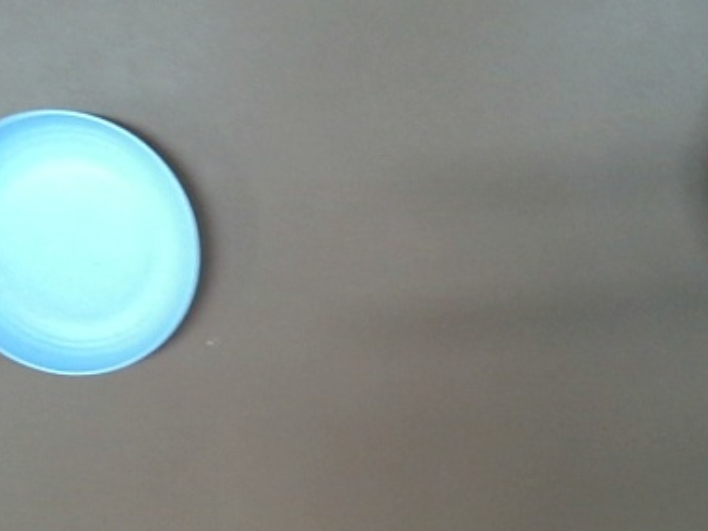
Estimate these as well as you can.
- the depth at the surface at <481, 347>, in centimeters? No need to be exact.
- 59 centimeters.
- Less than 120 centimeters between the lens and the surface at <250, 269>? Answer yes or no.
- Yes.
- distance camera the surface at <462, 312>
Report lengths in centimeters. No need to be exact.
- 58 centimeters.
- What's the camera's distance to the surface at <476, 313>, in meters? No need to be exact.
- 0.58 meters.
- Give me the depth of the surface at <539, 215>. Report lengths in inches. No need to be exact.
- 22 inches.
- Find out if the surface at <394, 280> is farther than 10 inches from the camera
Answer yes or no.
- Yes.
